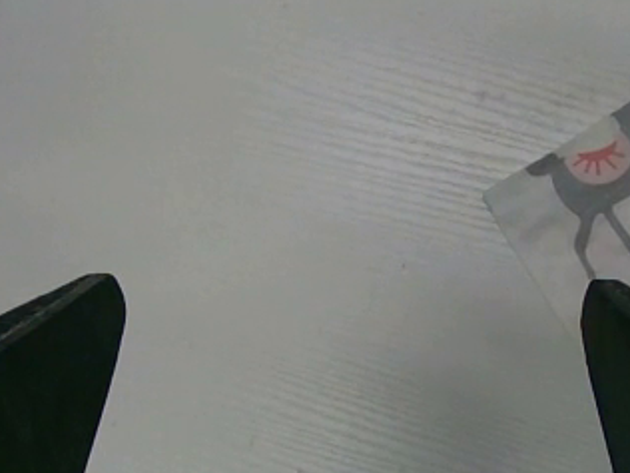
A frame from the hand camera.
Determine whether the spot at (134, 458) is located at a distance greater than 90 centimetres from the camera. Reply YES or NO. NO.
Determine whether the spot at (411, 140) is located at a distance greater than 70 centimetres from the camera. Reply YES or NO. NO.
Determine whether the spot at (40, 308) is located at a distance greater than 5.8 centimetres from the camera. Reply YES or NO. YES.
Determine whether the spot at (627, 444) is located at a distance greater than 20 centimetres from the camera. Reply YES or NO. NO.
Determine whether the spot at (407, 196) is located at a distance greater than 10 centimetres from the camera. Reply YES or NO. YES.
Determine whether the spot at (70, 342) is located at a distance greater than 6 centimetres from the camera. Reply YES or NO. YES.
